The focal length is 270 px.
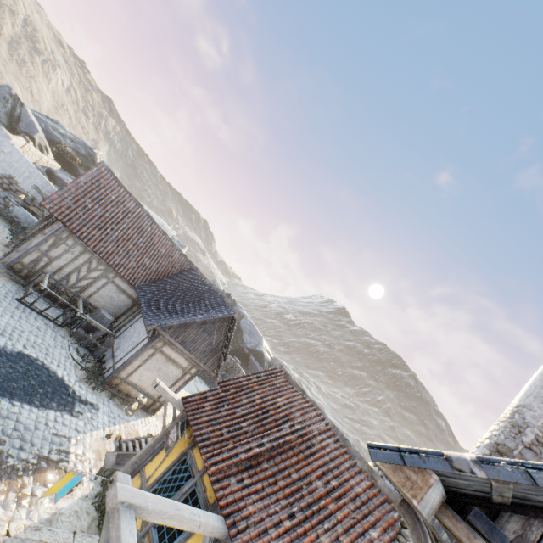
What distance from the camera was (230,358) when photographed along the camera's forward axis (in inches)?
1019

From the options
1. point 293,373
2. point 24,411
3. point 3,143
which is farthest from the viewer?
point 293,373

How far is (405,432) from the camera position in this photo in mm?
74688

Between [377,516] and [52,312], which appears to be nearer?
[377,516]

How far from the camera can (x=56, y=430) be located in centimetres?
768

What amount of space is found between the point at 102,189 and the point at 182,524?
570 inches

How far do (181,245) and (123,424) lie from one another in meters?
27.5

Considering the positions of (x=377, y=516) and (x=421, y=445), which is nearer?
(x=377, y=516)

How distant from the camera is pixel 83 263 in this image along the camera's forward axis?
42.2 ft

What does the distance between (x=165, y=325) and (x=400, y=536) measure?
9471 millimetres

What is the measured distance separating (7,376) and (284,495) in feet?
26.8

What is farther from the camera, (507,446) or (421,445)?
(421,445)

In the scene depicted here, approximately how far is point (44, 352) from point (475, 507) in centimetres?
1232

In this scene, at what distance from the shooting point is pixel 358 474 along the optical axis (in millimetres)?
6887

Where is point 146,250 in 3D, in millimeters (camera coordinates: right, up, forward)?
(-7141, 1186, 15492)

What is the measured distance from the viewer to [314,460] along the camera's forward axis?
23.3 ft

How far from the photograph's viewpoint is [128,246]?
14461mm

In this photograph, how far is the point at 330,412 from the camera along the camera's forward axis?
60000 mm

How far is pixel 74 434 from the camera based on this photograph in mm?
8078

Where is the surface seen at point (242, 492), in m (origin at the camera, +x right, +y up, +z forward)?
(-0.66, -4.96, 6.10)

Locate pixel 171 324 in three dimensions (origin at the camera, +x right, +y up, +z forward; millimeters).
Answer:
(-4119, -2191, 11219)

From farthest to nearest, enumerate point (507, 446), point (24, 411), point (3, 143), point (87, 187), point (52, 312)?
point (3, 143) > point (87, 187) > point (52, 312) > point (24, 411) > point (507, 446)

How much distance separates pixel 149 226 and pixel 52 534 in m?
13.5
